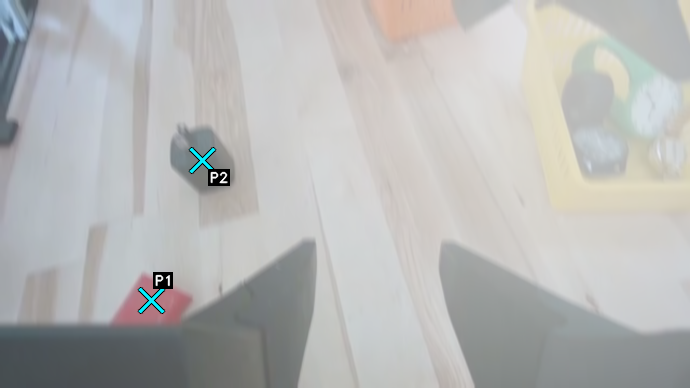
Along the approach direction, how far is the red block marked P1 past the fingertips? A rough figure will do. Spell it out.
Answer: Nine centimetres
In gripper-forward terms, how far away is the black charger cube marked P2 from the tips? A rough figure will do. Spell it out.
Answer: Fourteen centimetres
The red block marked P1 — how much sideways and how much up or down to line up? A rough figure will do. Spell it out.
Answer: Left by thirteen centimetres, down by eight centimetres
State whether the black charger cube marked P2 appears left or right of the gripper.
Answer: Left
